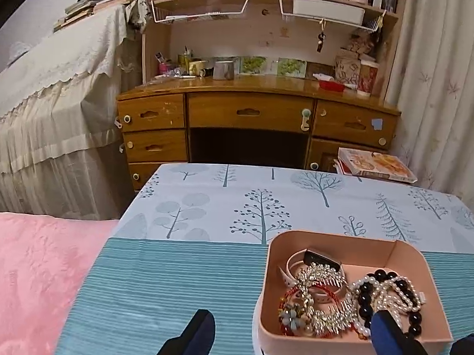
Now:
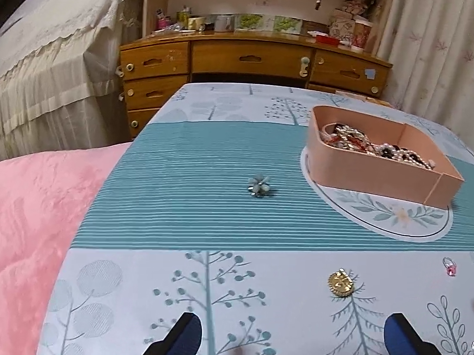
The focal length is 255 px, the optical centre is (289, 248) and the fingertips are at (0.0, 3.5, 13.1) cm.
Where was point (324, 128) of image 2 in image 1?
[287, 263]
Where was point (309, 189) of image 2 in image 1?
out of view
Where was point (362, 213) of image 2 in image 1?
out of view
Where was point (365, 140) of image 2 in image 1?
[337, 281]
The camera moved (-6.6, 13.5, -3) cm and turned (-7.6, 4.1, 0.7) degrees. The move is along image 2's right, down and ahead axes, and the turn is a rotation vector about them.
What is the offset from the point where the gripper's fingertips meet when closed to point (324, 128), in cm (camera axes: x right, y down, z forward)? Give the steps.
In image 1: (287, 263)
Lens distortion: too large to triangulate
Estimated depth ≈ 30.3 cm
Right of the camera ≈ 4.5 cm
Down from the camera ≈ -15.6 cm
Offset = (right, down, depth) - fingertips = (4.5, -15.6, 30.3) - (0.0, 3.5, 13.1) = (4.5, -19.1, 17.2) cm
Would the fingertips close on that exact spot? no
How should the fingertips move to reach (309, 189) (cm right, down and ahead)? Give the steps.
In image 1: out of view, so can't triangulate
Estimated depth ≈ 24.9 cm
Right of the camera = (x - centre x) × depth / focal length = (309 - 289) × 24.9 / 255 = 2.0 cm
Down from the camera = (y - centre y) × depth / focal length = (189 - 248) × 24.9 / 255 = -5.8 cm
Offset = (right, down, depth) - fingertips = (2.0, -5.8, 24.9) - (0.0, 3.5, 13.1) = (2.0, -9.3, 11.8) cm
Would the fingertips close on that exact spot? no
